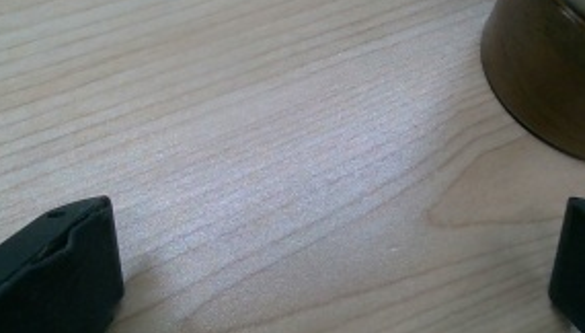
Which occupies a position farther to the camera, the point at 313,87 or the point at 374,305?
the point at 313,87

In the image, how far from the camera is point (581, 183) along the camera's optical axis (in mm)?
110

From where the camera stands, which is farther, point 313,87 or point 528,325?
point 313,87

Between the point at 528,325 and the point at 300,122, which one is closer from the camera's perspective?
the point at 528,325

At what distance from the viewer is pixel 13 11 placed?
13.7 centimetres

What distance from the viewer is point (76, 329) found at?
0.070 m

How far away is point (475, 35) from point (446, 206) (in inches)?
2.27

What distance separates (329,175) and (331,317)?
0.112 ft

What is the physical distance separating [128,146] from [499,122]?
0.319 ft

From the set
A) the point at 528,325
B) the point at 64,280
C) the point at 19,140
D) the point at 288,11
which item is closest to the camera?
the point at 64,280

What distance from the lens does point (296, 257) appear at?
0.101 m

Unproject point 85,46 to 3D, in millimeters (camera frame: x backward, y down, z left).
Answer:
(-130, -35, 60)

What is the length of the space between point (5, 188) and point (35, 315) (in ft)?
0.199

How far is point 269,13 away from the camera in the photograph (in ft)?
0.450

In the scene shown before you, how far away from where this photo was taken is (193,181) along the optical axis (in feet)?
0.360

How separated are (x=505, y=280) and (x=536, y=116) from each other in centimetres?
4.3

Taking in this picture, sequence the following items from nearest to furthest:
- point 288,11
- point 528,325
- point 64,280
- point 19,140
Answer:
point 64,280
point 528,325
point 19,140
point 288,11

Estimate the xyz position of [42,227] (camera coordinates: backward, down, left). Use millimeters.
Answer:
(-71, 10, 40)

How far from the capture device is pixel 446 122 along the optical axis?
11.8 cm

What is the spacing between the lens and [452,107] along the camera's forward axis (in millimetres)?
121

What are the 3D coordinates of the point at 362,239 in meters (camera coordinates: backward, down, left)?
(-0.103, 0.017, -0.016)

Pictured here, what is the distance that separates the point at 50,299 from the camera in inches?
2.51

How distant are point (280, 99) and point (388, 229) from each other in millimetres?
45
